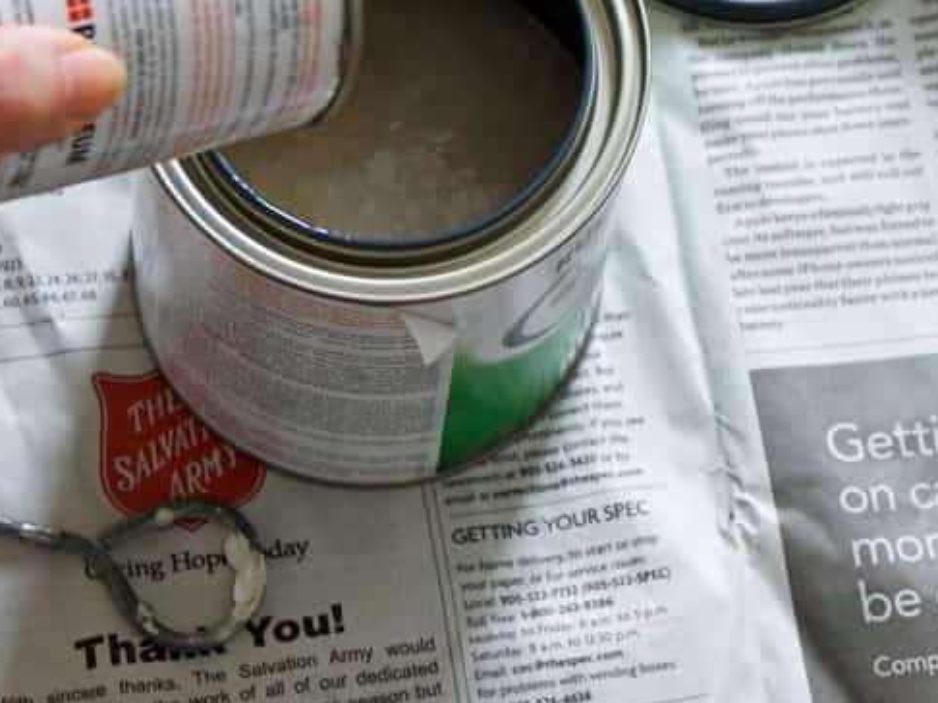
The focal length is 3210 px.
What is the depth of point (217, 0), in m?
0.598
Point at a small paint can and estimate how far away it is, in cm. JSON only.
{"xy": [442, 296], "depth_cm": 63.4}
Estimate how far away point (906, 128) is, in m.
0.769
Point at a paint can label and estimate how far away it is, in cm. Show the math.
Position in the image: (356, 352)
Edge pixels: (145, 337), (566, 373)
Apparent size = sqrt((566 - 145)^2 + (373 - 337)^2) = 423 px
True size ≈ 8.9 cm
Depth = focal length * true size / apparent size = 3210 * 8.9 / 423 = 67.5 cm
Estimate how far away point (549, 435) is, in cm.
73.9
